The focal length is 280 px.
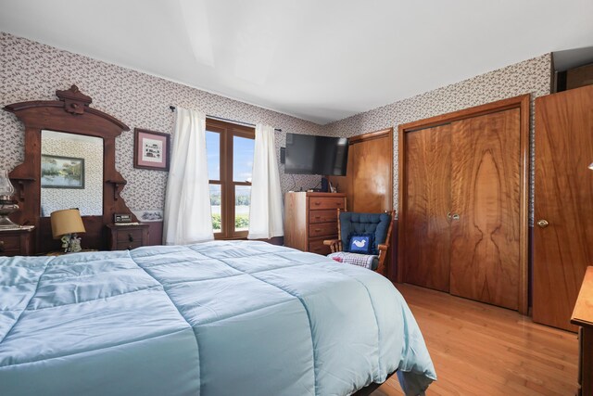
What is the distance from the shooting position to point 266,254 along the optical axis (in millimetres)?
1768

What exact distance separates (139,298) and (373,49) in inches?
99.7

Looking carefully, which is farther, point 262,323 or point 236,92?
point 236,92

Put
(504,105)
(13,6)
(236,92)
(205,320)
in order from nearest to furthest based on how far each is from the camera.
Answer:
(205,320) < (13,6) < (504,105) < (236,92)

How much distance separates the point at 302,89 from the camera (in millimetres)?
3303

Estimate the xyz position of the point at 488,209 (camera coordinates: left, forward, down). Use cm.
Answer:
(-205, 295, 12)

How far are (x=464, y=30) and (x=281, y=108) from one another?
2376 mm

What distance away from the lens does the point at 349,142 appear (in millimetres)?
4359

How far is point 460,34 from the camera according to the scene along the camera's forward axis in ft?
7.25

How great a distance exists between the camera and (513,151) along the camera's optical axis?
277 centimetres

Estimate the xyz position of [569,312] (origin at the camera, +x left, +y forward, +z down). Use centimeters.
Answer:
(-222, 225, 93)

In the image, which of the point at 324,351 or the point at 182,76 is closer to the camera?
the point at 324,351

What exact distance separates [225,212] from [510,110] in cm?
340

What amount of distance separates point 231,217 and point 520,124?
337 centimetres

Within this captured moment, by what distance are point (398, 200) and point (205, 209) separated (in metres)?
2.48

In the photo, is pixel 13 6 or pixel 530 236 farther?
pixel 530 236

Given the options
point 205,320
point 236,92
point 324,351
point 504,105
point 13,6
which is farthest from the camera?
point 236,92

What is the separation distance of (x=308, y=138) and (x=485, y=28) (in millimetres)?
2271

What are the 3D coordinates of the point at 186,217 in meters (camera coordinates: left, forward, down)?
(1.26, 3.17, 0.22)

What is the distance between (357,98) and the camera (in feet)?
11.8

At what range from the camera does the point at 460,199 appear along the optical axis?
3162 millimetres

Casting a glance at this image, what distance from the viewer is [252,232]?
3744 millimetres

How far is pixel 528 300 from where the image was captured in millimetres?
2652
